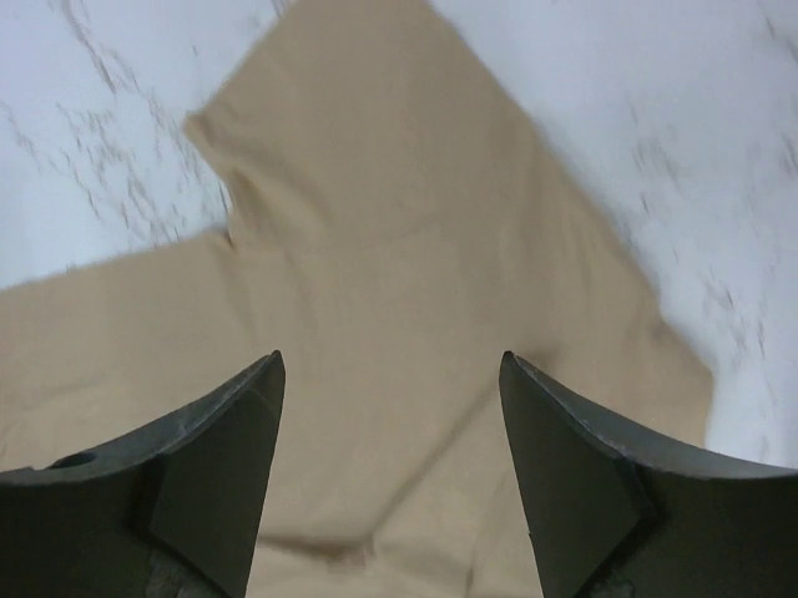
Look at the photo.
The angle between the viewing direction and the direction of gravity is 17 degrees.
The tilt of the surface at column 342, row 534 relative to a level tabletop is 0 degrees.
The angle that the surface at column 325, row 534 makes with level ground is 0 degrees.
